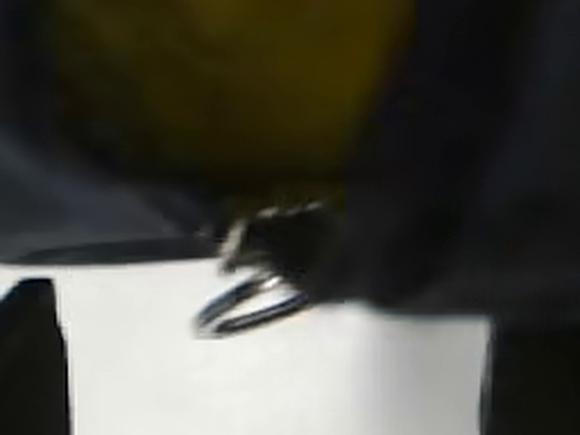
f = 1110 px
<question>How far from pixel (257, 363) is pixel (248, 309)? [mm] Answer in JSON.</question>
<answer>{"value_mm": 11}</answer>
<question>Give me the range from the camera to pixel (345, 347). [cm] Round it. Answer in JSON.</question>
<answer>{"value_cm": 22}</answer>
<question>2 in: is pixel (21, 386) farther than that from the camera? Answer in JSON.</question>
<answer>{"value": true}</answer>
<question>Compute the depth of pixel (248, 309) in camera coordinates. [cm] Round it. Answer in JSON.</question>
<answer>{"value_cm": 23}</answer>
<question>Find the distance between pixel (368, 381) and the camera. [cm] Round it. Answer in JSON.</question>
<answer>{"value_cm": 22}</answer>
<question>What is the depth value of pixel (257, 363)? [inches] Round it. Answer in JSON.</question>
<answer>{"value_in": 9}</answer>
